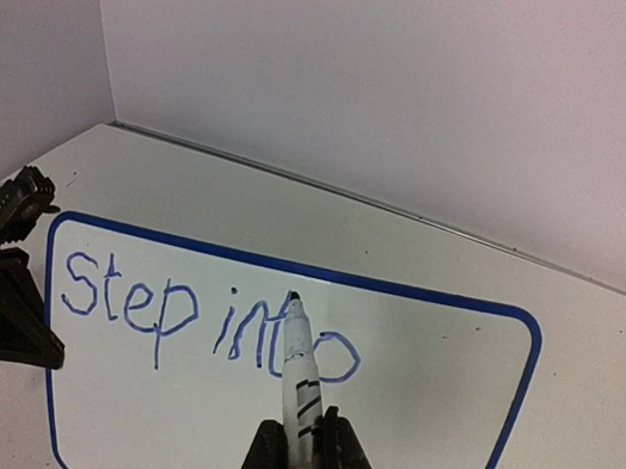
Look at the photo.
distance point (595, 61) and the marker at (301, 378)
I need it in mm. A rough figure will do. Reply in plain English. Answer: 496 millimeters or so.
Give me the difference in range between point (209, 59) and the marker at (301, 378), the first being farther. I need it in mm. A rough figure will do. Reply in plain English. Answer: by 546 millimeters
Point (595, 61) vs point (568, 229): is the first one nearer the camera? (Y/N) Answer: Y
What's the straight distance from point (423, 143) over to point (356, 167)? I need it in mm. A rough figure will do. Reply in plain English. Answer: They're about 118 millimeters apart.
